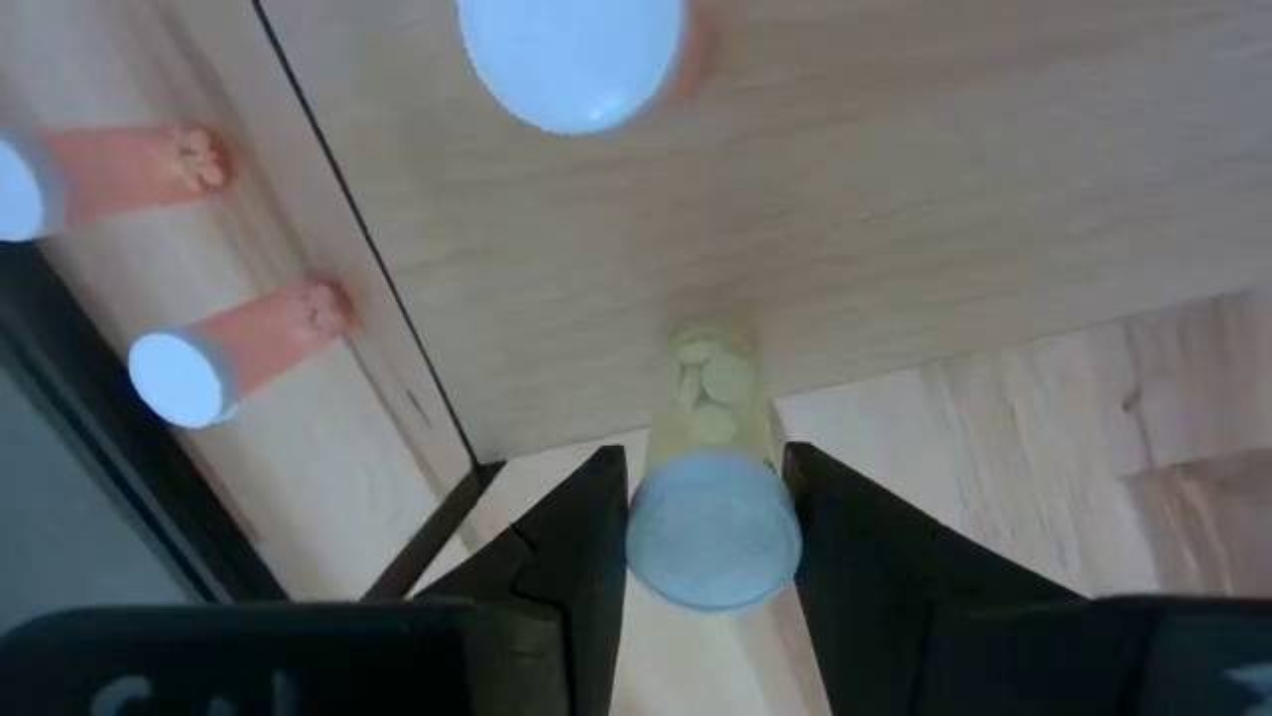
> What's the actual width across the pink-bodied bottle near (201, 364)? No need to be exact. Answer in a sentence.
The real width of the pink-bodied bottle near (201, 364) is roughly 2 cm.
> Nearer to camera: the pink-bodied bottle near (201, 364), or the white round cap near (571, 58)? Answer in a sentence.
From the camera's viewpoint, the closer of the pink-bodied bottle near (201, 364) and the white round cap near (571, 58) is the white round cap.
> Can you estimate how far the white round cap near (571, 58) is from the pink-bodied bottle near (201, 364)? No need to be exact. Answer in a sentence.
Measured point to point, the pink-bodied bottle near (201, 364) and the white round cap near (571, 58) are 14 cm apart.
